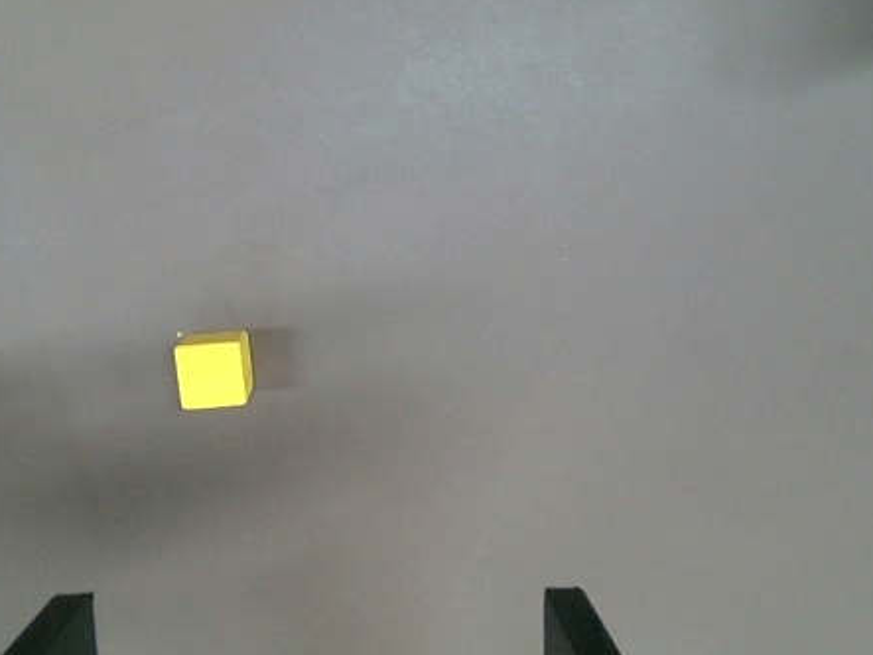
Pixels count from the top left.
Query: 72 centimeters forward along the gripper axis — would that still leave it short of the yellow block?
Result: no
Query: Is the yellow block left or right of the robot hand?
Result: left
